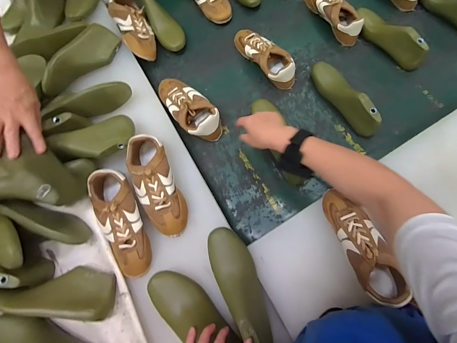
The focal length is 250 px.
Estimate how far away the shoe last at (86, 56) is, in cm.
65.3
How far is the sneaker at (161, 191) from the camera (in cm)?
55.6
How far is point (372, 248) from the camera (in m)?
0.450
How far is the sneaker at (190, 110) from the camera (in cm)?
65.7
